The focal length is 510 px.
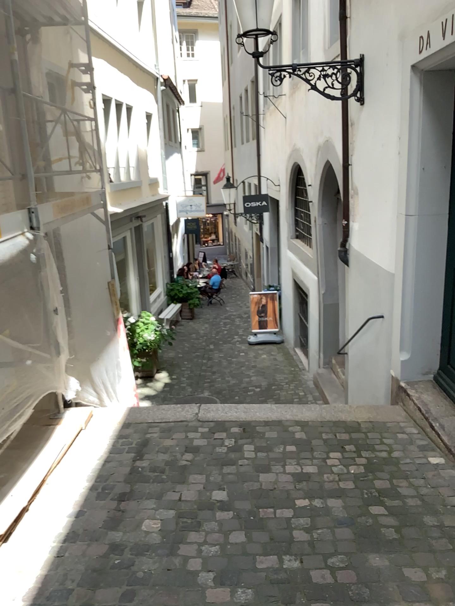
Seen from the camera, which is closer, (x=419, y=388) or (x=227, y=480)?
(x=227, y=480)

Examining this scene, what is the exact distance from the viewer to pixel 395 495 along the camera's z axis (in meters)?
2.75

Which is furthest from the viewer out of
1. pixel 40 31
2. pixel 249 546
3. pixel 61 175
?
pixel 61 175

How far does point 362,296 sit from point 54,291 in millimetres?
2805

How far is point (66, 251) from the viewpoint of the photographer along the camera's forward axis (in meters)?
4.47

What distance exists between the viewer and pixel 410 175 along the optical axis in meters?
3.72

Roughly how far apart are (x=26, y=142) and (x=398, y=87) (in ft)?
8.96

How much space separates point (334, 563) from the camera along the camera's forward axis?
2.19m

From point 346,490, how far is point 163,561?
1107mm

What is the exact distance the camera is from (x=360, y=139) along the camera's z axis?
4.69 m

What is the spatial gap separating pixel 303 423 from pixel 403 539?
61.5 inches

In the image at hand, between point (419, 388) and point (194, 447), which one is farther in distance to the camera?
point (419, 388)

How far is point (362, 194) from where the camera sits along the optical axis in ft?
15.5

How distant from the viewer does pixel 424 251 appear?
3.81 metres

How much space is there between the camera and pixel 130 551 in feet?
7.67

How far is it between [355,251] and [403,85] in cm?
165

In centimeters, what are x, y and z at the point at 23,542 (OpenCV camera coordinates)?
(-99, 117, 245)

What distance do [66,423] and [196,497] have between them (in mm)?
1589

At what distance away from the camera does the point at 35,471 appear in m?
3.17

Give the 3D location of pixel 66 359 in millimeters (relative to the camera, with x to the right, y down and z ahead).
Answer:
(-1366, 495, 4270)

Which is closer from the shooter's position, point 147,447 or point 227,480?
point 227,480

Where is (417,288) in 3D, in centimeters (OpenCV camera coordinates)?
(145, -10, 390)

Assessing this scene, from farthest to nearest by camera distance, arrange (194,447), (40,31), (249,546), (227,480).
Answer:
(40,31) → (194,447) → (227,480) → (249,546)
